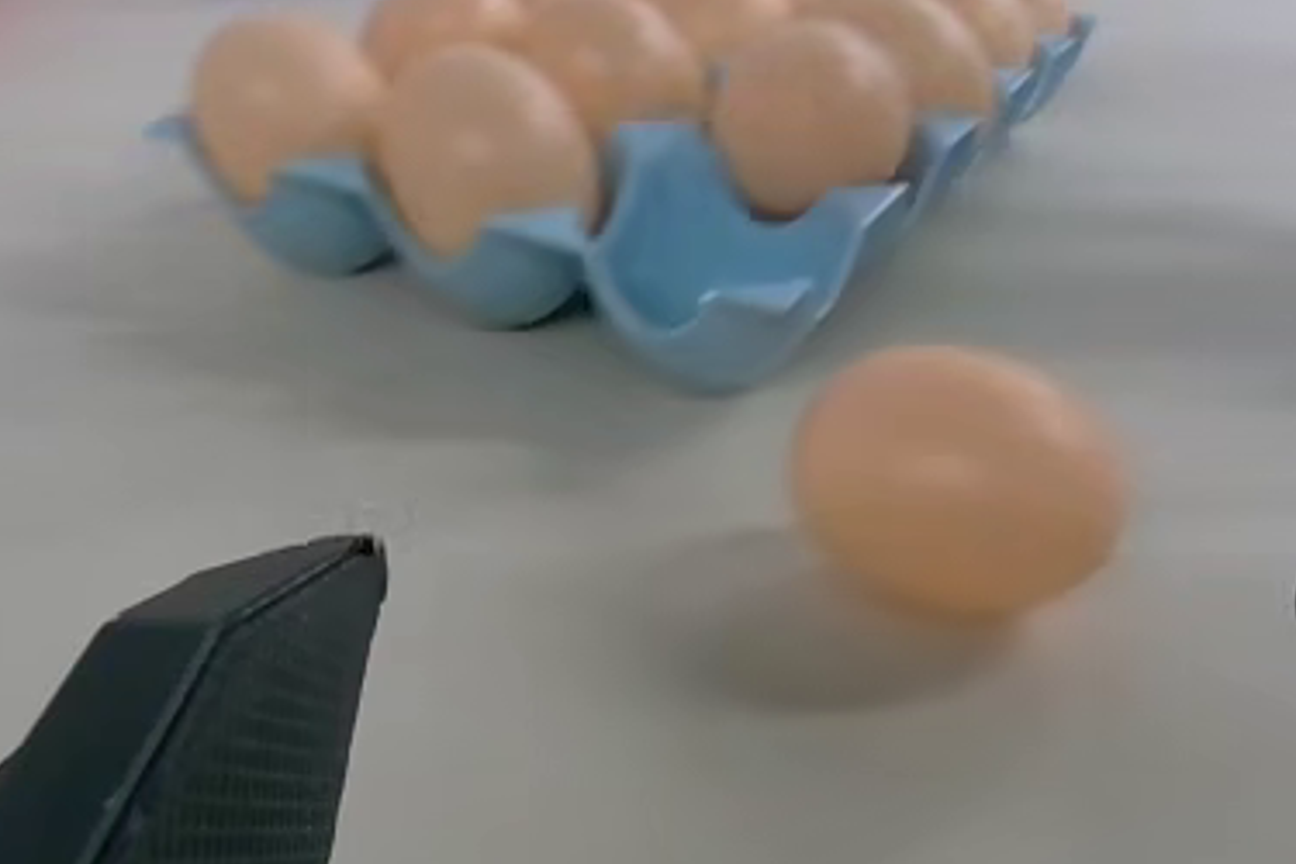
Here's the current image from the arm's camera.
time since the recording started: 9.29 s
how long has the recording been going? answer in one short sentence the recording has been going for 9.29 seconds.
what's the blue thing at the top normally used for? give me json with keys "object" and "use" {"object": "egg tray", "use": "holding and carrying eggs so they don't roll around or break"}
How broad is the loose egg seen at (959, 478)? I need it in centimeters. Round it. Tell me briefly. I'd put it at 5 cm.
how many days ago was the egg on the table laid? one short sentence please i can't tell when it was laid from a photo.
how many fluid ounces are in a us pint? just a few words 16 us fluid ounces
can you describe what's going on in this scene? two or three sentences a blue tray with brown eggs sits on a pale grey surface, with an empty spot at its near corner. one more brown egg lies on the surface in front of it, to the right. a dark gripper finger pokes in from the lower left, and the picture is a bit blurry.
